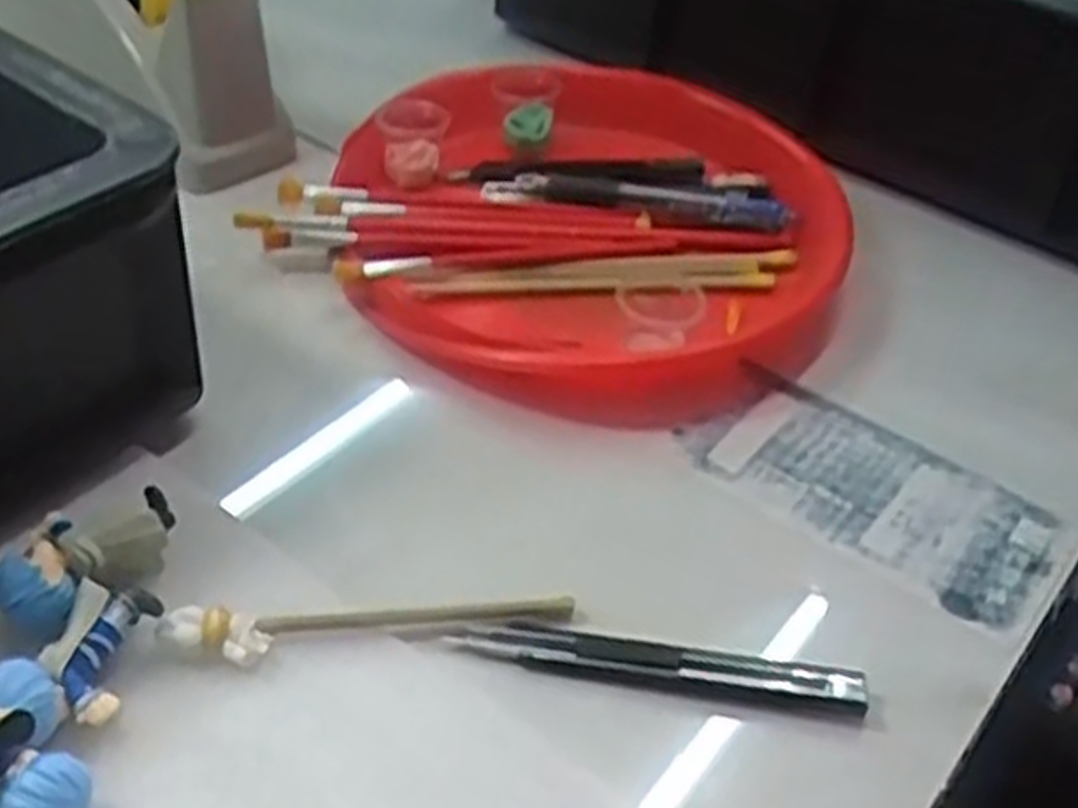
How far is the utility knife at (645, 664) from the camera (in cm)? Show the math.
Edge pixels: (426, 630), (868, 696)
Actual span parallel to the image plane: about 15.2 cm
Apparent span = sqrt((868 - 426)^2 + (696 - 630)^2) = 447 px
Focal length: about 1220 px
Distance = focal length * actual span / apparent span = 1220 * 15.2 / 447 = 41.5 cm
